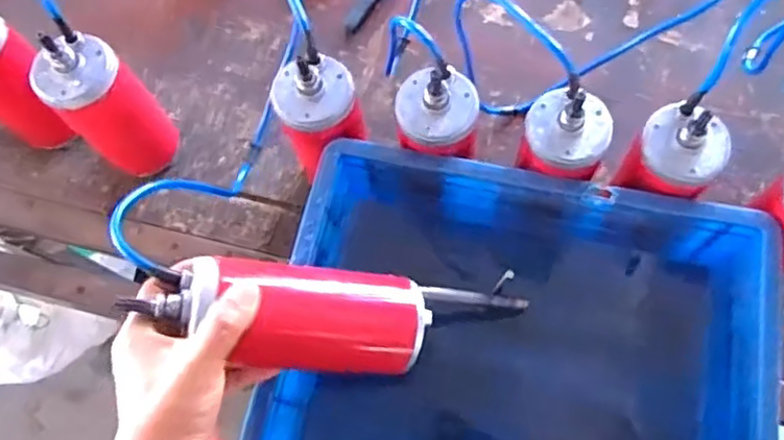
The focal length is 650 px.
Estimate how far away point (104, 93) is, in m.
0.634
